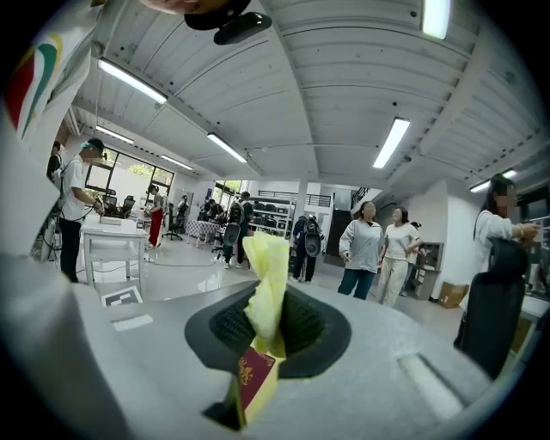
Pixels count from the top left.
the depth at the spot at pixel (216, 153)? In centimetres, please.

315.0 centimetres

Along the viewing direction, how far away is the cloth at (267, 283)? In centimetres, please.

8.3 centimetres

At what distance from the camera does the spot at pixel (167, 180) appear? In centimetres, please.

435.6 centimetres

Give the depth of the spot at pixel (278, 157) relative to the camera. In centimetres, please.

312.7 centimetres

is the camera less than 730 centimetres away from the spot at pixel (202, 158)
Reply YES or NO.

YES

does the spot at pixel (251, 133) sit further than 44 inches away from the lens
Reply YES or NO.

YES

